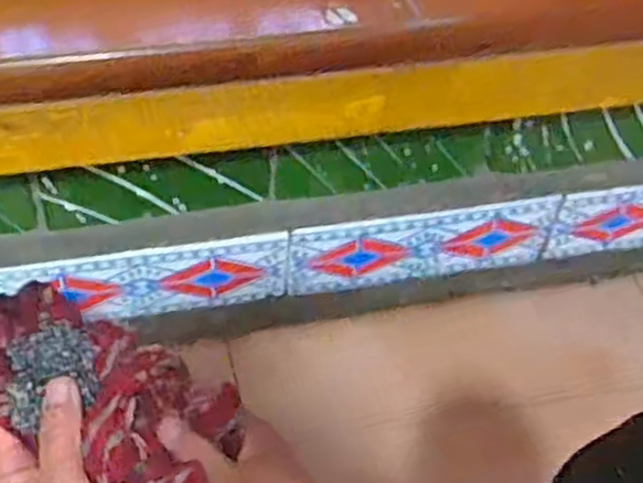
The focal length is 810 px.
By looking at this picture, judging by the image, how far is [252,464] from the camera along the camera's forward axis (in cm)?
41.6

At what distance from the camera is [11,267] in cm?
50.0

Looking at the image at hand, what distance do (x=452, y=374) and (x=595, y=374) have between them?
6.92 inches

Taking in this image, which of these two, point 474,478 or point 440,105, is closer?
point 440,105

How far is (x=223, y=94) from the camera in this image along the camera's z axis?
0.439 metres

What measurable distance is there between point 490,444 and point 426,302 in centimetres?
20.1

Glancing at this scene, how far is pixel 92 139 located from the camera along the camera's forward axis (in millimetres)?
440

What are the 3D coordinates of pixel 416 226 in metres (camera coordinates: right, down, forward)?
(0.065, -0.010, 0.565)

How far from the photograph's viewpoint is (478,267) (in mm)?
616

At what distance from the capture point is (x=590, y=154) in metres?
0.585

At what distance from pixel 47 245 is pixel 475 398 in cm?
72.0

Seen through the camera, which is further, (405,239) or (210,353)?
(210,353)

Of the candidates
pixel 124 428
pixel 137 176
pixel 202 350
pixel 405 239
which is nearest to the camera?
pixel 124 428

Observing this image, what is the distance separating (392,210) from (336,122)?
11.2 centimetres

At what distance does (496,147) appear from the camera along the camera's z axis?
55.7 centimetres

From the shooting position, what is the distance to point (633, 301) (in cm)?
109.3

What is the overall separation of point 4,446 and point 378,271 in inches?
11.64

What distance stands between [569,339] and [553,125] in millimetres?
574

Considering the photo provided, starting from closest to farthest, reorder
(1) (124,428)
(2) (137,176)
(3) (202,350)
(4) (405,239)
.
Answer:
(1) (124,428) → (2) (137,176) → (4) (405,239) → (3) (202,350)

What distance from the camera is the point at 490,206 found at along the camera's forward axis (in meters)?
0.573

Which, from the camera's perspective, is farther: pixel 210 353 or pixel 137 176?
pixel 210 353

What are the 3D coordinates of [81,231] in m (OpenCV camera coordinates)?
(-0.154, -0.007, 0.505)

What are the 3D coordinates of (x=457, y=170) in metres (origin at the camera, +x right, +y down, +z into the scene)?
(0.092, -0.049, 0.564)
